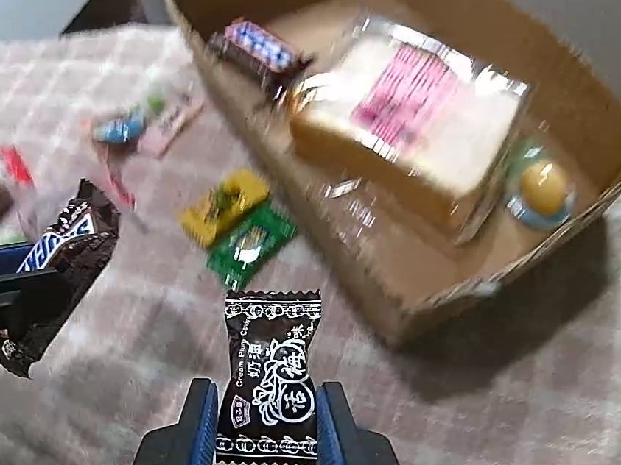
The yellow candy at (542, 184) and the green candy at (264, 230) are 14.9 cm apart.
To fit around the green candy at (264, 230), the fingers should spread 2.5 cm.
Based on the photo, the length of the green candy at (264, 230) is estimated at 4.6 cm.
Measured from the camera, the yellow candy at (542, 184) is 19.4 cm away.
